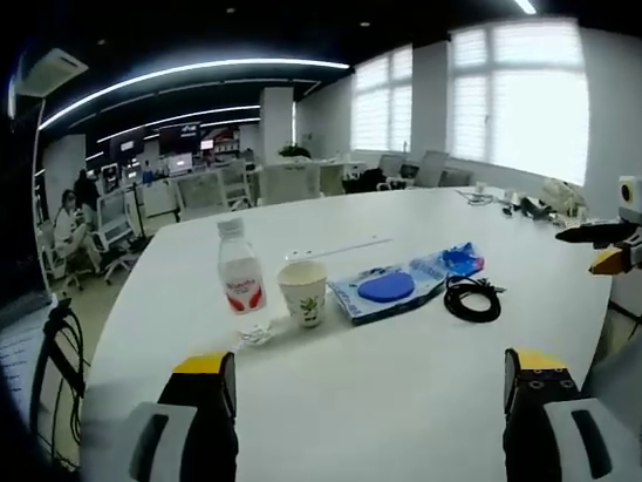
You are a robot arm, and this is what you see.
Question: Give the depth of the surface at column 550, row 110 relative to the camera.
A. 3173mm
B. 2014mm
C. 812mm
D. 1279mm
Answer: D. 1279mm

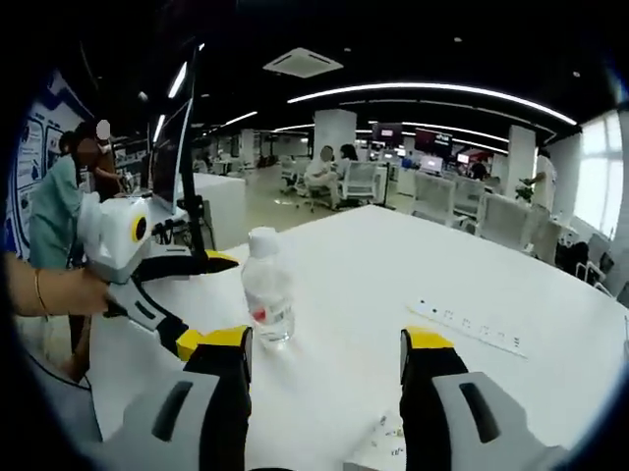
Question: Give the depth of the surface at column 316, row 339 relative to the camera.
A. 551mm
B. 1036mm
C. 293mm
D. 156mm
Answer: C. 293mm

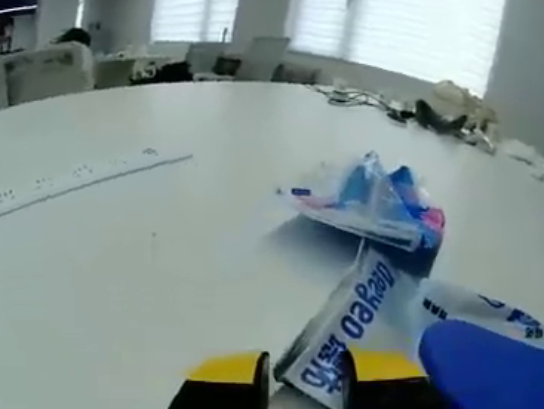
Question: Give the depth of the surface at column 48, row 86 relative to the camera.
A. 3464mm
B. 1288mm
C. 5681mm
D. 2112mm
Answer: B. 1288mm

